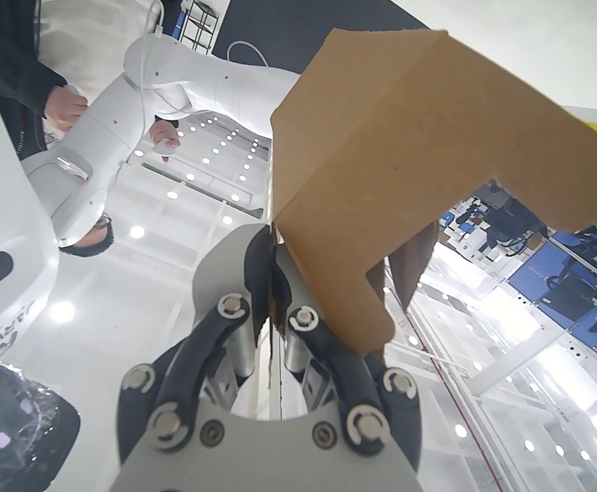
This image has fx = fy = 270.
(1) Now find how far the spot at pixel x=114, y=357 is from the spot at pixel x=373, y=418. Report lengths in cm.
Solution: 674
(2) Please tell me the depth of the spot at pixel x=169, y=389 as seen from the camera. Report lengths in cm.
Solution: 6
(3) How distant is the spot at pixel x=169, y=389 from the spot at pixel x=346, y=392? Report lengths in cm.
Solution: 5
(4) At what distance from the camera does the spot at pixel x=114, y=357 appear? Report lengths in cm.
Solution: 506
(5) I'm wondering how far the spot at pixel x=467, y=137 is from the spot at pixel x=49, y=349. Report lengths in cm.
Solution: 689
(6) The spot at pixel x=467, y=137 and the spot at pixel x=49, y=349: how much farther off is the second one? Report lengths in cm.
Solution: 437
